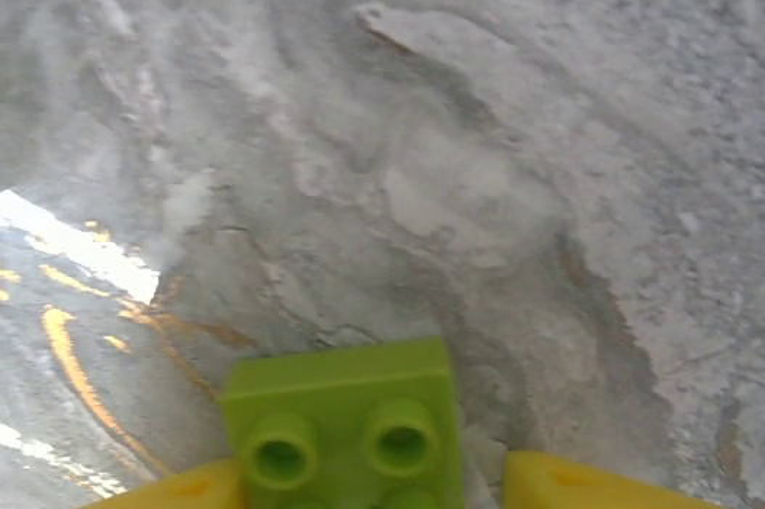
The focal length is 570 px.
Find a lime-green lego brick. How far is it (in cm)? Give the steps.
Position in the image: (344, 435)
Edges: (250, 498), (461, 474)
Apparent span = sqrt((461 - 250)**2 + (498 - 474)**2) = 212 px
True span ~ 2.9 cm
Depth = focal length * true span / apparent span = 570 * 2.9 / 212 = 7.8 cm
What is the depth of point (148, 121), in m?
0.072
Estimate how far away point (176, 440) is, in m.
0.090
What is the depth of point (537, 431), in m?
0.090
